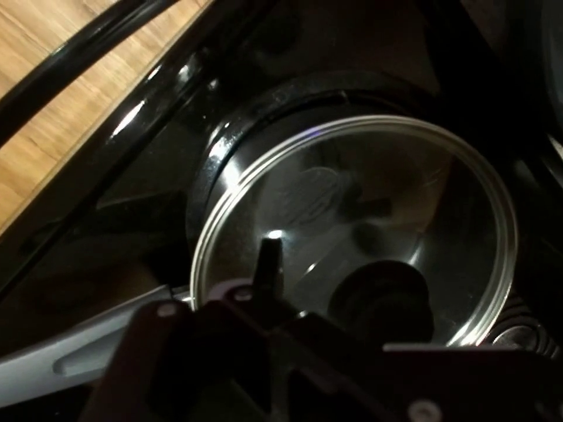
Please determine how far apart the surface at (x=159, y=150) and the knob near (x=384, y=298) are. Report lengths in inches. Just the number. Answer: 7.1
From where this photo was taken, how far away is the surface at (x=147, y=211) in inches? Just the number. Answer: 12.3
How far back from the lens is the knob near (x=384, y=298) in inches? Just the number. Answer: 8.1
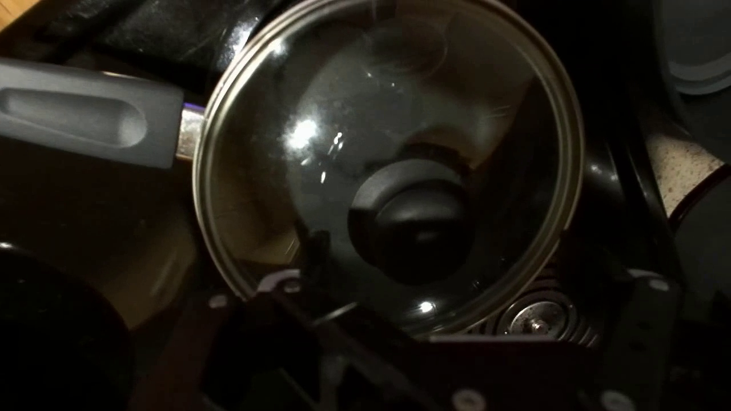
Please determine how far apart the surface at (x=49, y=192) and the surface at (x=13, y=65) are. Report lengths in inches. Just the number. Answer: 5.9
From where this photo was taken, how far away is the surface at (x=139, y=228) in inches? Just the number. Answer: 11.7
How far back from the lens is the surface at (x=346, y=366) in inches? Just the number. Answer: 3.6
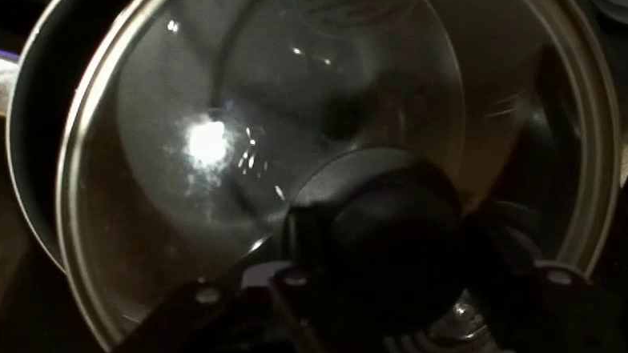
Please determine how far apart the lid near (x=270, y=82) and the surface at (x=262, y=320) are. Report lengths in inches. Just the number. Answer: 3.8
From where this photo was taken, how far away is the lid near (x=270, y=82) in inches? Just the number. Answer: 7.6
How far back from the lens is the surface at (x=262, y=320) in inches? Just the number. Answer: 4.7
